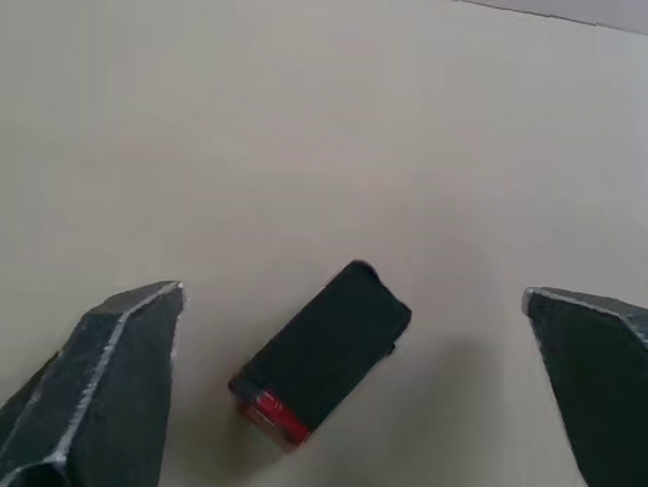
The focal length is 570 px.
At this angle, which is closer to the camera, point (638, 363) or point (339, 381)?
point (638, 363)

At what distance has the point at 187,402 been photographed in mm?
101

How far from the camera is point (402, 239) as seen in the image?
0.119 meters

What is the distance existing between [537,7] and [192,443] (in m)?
0.144

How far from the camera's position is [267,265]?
0.114m

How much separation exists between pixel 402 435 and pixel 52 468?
0.064 m

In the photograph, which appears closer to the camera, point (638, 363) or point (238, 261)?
point (638, 363)

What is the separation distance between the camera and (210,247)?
11.3 cm

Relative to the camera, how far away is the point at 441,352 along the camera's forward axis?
0.110 metres

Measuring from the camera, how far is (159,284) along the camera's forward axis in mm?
93

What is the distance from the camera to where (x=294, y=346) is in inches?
3.67

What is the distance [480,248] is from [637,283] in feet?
0.117

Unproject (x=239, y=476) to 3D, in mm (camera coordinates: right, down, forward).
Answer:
(-14, 40, 97)

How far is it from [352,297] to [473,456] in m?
0.035

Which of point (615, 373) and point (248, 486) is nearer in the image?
point (615, 373)

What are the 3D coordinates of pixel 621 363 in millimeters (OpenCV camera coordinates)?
(39, 16, 74)

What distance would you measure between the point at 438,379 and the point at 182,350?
0.048 metres

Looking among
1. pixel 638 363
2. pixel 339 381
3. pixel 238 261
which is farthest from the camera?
pixel 238 261

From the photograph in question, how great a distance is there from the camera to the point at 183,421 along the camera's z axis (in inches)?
3.91

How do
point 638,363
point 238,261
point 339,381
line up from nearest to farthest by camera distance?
point 638,363 → point 339,381 → point 238,261

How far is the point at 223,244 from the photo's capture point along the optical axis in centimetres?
11.4

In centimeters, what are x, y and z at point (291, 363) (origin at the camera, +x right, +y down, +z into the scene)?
(-0.5, 1.9, 9.2)

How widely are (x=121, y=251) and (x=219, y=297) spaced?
0.83 inches
